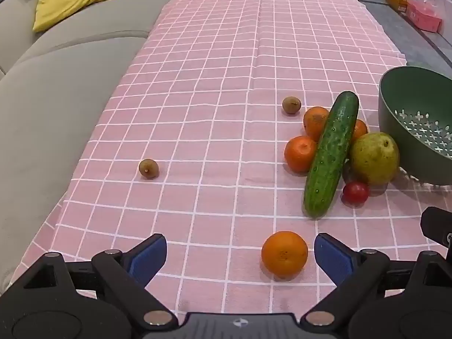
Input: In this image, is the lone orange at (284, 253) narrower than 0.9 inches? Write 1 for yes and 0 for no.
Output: 0
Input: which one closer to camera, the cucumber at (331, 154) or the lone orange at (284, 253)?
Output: lone orange
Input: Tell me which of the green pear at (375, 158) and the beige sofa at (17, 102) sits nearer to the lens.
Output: green pear
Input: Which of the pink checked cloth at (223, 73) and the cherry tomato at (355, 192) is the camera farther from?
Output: pink checked cloth
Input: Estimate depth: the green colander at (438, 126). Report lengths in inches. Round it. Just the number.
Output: 16
